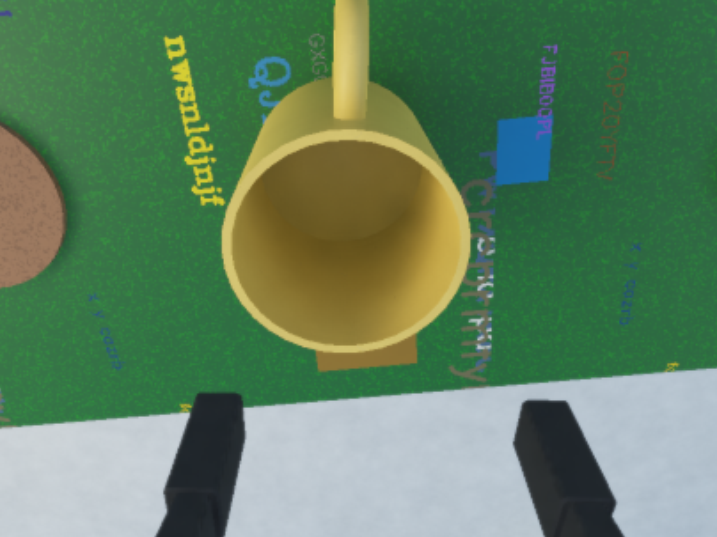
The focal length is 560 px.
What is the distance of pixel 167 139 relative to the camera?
0.243m

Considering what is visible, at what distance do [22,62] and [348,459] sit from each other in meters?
1.398

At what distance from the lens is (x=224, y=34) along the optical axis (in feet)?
0.735

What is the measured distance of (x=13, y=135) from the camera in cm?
23.5

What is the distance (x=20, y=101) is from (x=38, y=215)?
5.1 centimetres

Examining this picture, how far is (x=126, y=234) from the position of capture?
26.4cm

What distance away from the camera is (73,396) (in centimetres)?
30.8

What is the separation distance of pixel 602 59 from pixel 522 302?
0.391ft

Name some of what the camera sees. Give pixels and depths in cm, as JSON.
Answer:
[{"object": "mug", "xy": [345, 210], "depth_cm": 25.8}]

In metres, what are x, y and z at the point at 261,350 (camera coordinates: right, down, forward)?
(-0.052, 0.044, 0.299)

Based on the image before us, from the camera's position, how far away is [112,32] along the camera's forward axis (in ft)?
0.727

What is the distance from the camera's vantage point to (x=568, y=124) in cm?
24.9

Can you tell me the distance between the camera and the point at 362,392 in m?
0.315

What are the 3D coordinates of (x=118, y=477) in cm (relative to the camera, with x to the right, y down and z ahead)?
(-64.2, 55.9, 148.6)

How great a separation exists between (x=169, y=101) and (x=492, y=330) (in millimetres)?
194
